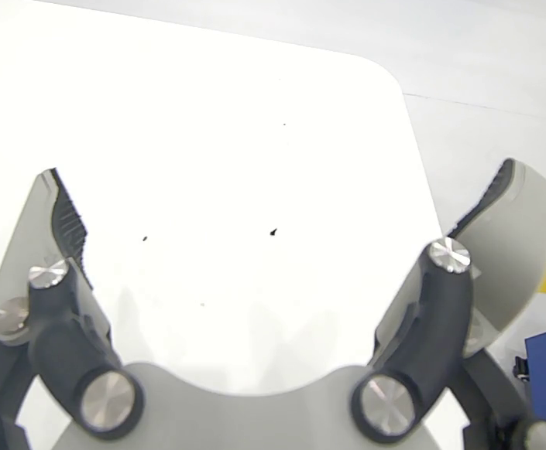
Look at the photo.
What's the depth of the spot at pixel (258, 69) in this frame? Roughly is fine. The camera is 37 cm from the spot at pixel (258, 69).
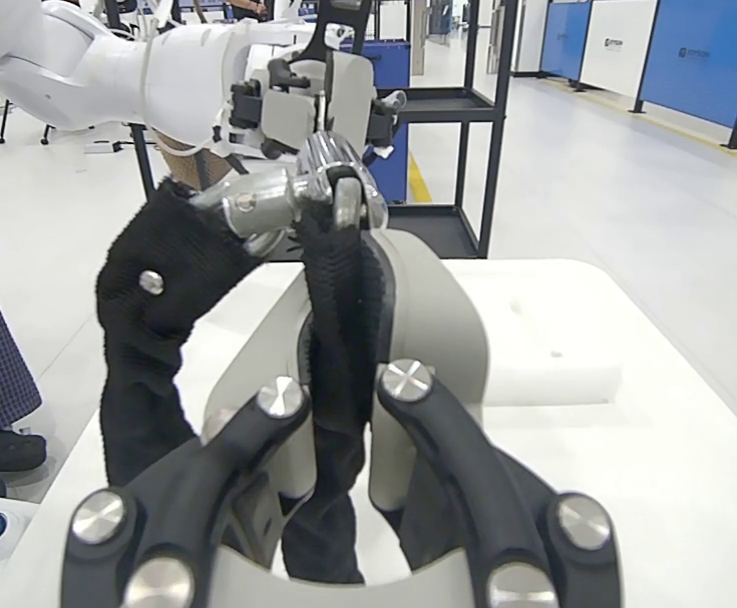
What's the depth of the spot at pixel (163, 527) in this frame? Roughly is fine. The camera is 7 cm from the spot at pixel (163, 527).
